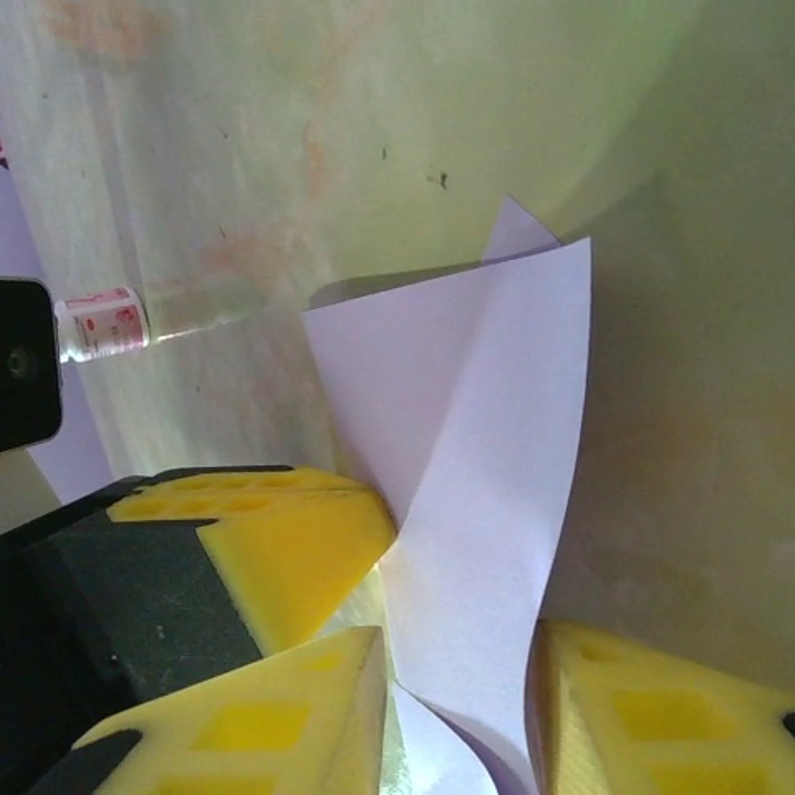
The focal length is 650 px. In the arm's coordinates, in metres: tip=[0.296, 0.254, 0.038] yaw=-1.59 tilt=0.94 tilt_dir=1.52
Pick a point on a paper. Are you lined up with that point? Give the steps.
Paper: pixel (454, 373)
Going straight down, the gripper lands at: (579, 581)
Gap right in the picture ≈ -0.030 m
Gap up in the picture ≈ 0.028 m
Picture right, in the arm's axes = (cos(yaw), sin(yaw)) = (cos(-1.59), sin(-1.59)) = (-0.019, -1.000)
Picture up, in the arm's axes = (-sin(yaw), cos(yaw)) = (1.000, -0.019)
Move = gap right * picture right + gap up * picture up = -0.030 * (-0.019, -1.000) + 0.028 * (1.000, -0.019) = (0.029, 0.029) m
Target = tip + move = (0.296, 0.254) + (0.029, 0.029) = (0.325, 0.283) m
Distance to move = sqrt(0.029^2 + 0.029^2) = 0.041 m
Lined up (within 0.02 m)? 0.041 >= 0.02, so no
